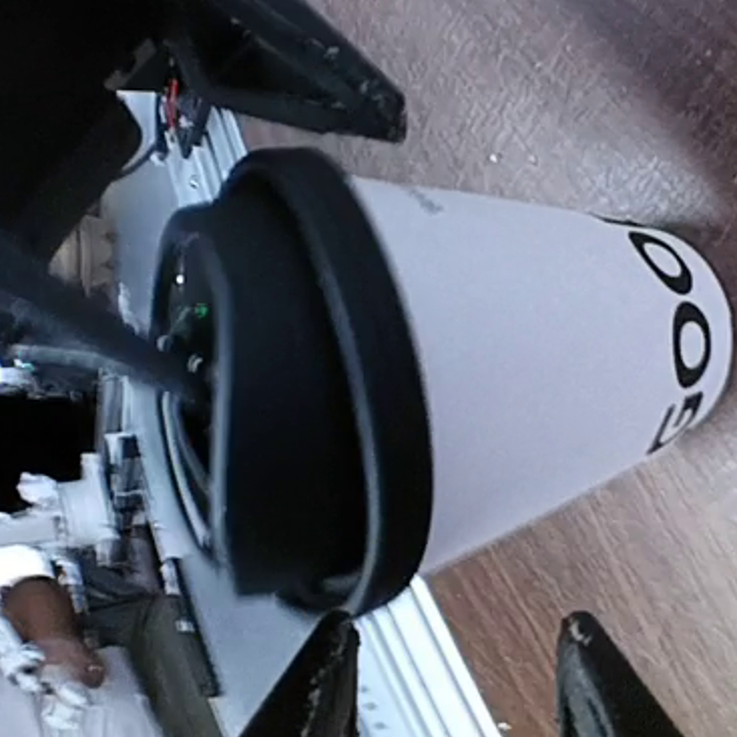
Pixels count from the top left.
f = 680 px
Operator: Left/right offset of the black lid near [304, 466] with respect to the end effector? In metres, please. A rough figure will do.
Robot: Left: 0.02 metres
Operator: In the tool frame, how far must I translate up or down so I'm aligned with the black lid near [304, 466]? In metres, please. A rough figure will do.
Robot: Up: 0.03 metres
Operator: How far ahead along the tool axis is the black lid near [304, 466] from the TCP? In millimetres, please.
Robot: ~10 millimetres
